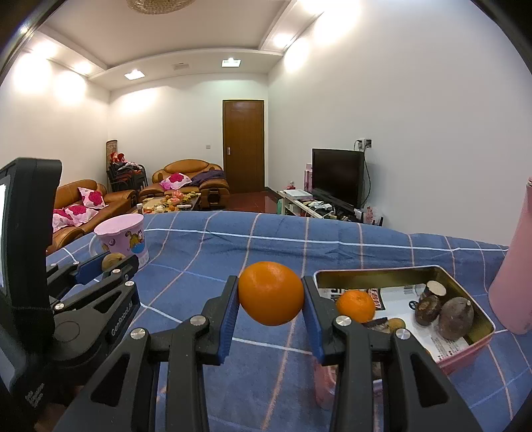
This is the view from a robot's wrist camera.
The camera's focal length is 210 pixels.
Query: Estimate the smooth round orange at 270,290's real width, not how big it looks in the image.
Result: The smooth round orange at 270,290: about 3.5 cm.
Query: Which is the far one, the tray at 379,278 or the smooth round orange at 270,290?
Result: It's the tray.
